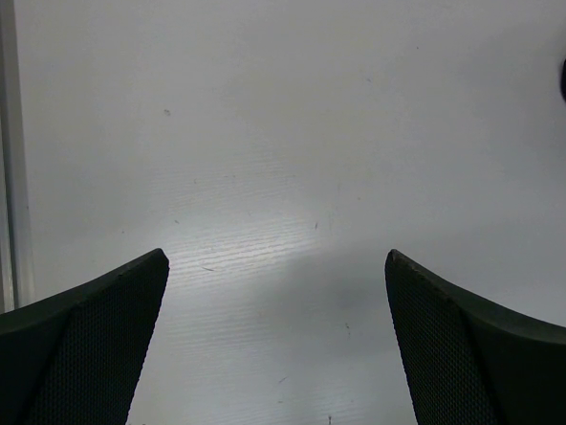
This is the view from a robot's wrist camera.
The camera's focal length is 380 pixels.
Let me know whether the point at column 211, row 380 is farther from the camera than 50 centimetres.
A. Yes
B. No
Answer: B
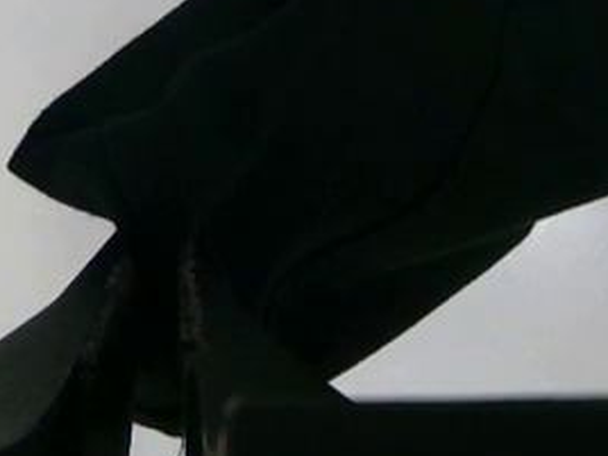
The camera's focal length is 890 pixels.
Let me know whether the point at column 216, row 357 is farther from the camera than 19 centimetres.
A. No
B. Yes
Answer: A
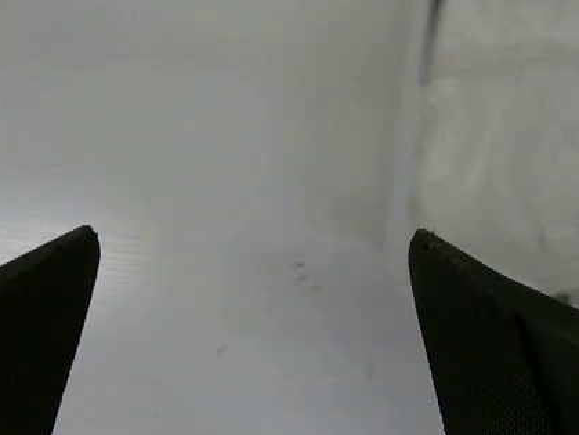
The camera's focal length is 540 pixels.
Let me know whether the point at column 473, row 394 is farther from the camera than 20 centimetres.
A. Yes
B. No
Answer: B
